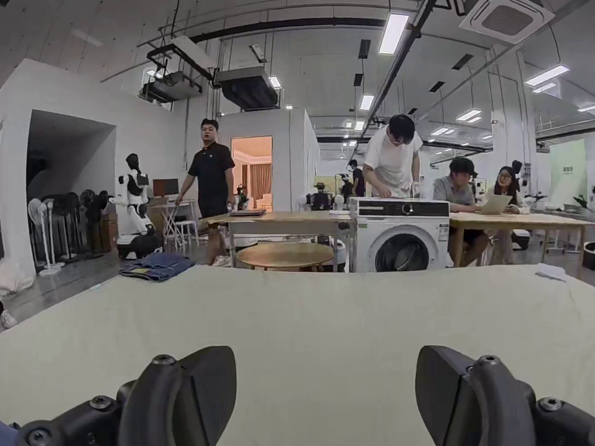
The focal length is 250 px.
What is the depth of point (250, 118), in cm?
598.4
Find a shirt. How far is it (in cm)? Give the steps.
Position in the image: (391, 160)
Edge pixels: (366, 153), (411, 165)
Size in the image = sqrt((411 - 366)**2 + (165 - 153)**2) = 47 px
Actual size ~ 37.2 cm
Distance from the camera = focal length * actual size / size in the image = 250 * 37.2 / 47 = 197.9 cm
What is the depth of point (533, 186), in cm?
492.4
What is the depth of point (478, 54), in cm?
516.0
